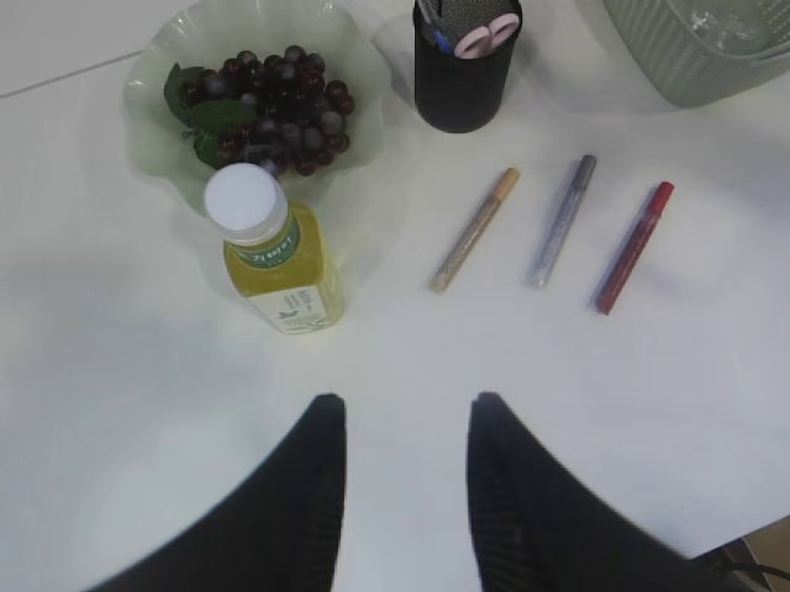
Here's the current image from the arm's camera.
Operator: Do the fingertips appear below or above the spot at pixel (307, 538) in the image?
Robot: Above.
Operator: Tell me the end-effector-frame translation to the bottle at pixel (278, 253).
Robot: Left 0.070 m; down 0.039 m; forward 0.224 m.
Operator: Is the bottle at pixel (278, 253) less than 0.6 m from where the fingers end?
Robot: Yes.
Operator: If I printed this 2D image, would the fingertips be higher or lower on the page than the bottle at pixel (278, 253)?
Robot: Lower.
